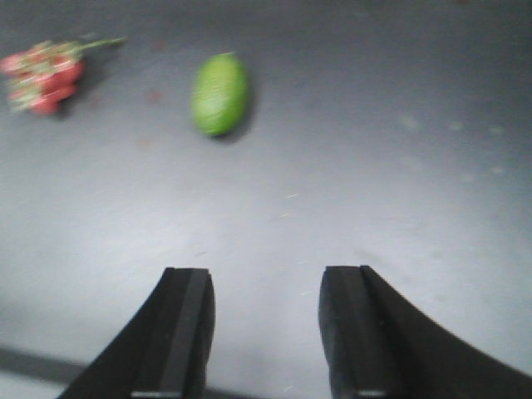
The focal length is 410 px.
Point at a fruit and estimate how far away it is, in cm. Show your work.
Position in the image: (220, 93)
Edge pixels: (220, 55), (220, 134)
Size in the image = 134 - 55 = 79 px
Actual size ≈ 7.3 cm
Depth = focal length * actual size / size in the image = 410 * 7.3 / 79 = 37.9 cm
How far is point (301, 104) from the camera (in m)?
0.410
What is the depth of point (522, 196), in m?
0.372
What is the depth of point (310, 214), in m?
0.383
